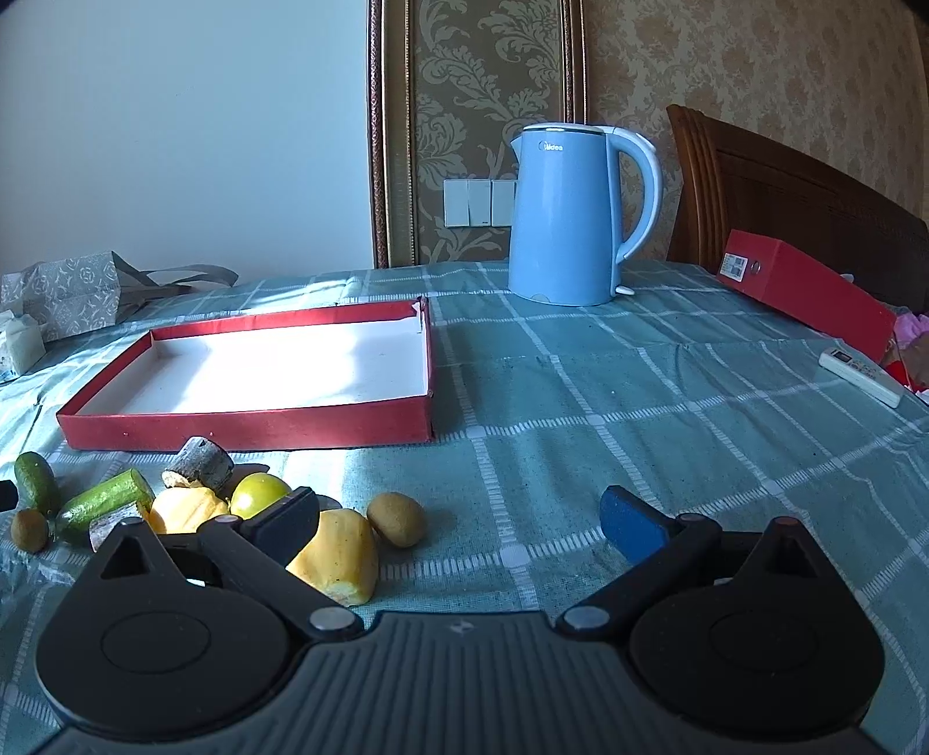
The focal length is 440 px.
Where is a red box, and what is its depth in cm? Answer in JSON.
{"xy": [807, 290], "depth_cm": 46.6}
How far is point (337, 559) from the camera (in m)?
0.169
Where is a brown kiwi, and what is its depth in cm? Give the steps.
Location: (396, 519)
Opposite edges: (375, 495), (421, 540)
Size in pixels = sqrt((421 - 375)**2 + (540 - 495)**2) = 64 px
Real size ~ 3.1 cm
Distance = focal length * real size / size in pixels = 440 * 3.1 / 64 = 21.3 cm
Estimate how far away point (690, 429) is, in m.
0.291
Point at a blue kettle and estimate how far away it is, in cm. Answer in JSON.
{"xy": [560, 215], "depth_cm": 49.7}
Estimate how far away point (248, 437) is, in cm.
25.9
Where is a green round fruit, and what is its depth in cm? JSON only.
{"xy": [258, 493], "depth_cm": 19.6}
